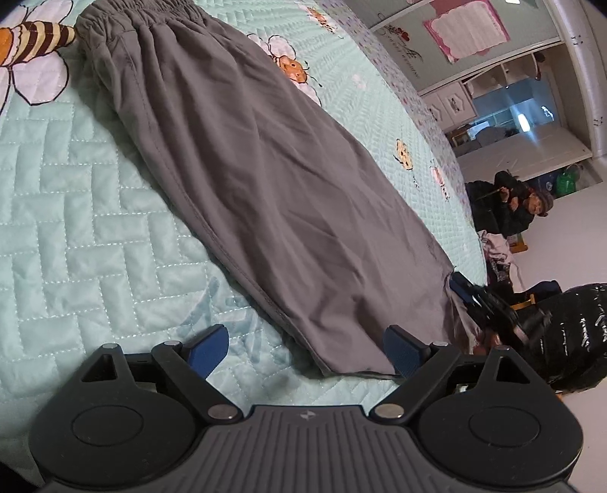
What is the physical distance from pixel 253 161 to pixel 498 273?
2.191 meters

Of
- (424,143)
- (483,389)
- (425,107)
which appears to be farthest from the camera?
(425,107)

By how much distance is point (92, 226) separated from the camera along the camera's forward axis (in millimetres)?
108

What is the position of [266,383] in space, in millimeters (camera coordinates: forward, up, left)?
(159, -74, 24)

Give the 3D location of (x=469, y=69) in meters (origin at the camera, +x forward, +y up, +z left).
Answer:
(1.643, 1.569, -1.335)

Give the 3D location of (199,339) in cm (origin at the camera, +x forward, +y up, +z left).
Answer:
(10.9, -3.3, 4.5)

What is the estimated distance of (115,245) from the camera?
4.54 inches

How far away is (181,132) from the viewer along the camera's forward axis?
135 millimetres

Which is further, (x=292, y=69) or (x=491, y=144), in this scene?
(x=491, y=144)

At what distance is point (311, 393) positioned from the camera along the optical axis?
0.601ft

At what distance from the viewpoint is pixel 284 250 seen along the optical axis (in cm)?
17.2

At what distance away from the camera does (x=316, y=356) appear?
7.12 inches

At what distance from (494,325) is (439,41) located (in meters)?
2.300

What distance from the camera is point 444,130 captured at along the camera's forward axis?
2.161 m

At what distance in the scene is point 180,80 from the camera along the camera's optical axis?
0.130 metres

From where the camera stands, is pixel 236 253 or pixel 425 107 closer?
pixel 236 253

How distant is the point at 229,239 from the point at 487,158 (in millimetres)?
3472

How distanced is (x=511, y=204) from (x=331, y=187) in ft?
6.962

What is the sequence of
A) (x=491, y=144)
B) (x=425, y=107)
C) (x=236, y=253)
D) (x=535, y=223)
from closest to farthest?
(x=236, y=253), (x=425, y=107), (x=535, y=223), (x=491, y=144)

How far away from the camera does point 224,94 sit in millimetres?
155

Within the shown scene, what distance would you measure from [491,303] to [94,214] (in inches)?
19.39

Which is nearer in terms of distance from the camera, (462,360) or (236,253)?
(462,360)

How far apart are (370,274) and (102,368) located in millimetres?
197
